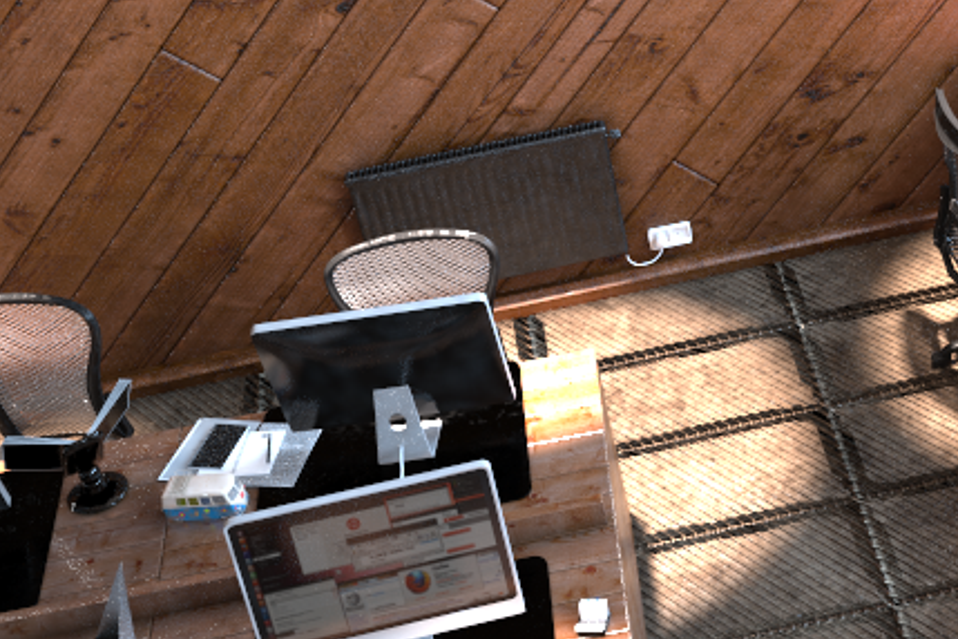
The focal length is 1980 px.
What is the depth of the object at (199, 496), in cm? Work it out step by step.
Endpoints: (161, 498), (247, 495)
Real size ~ 26.5 cm
Apparent size = sqrt((247 - 161)**2 + (498 - 495)**2) = 86 px
Depth = focal length * real size / apparent size = 1980 * 26.5 / 86 = 610.1 cm
